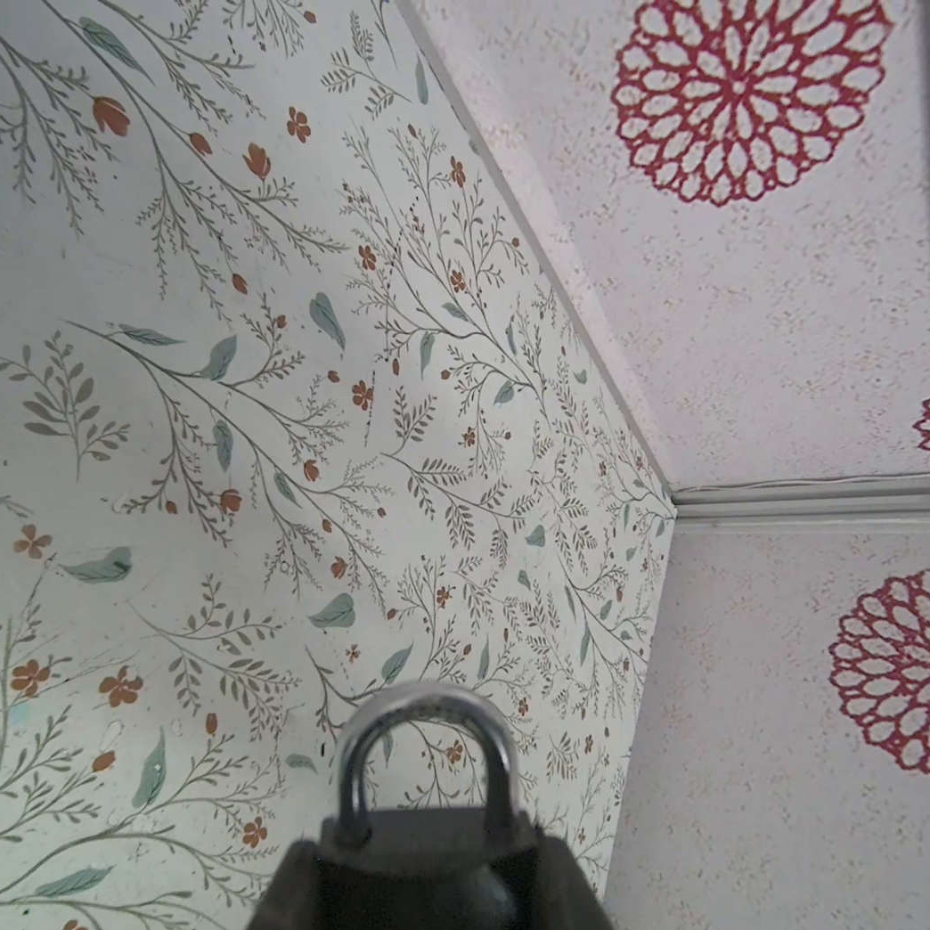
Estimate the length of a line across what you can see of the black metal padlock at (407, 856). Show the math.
Real span ≈ 3.0 cm
Edges: (316, 856), (535, 856)
Span in pixels = 535 - 316 = 219 px
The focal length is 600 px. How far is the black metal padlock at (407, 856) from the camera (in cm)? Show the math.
Distance = focal length × real span / span in pixels = 600 × 3.0 / 219 = 8.2 cm
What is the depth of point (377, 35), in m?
0.39
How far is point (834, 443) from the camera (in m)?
0.65
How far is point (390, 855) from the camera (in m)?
0.08
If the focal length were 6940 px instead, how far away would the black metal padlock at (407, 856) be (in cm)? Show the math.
Distance = focal length × real span / span in pixels = 6940 × 3.0 / 219 = 95.1 cm
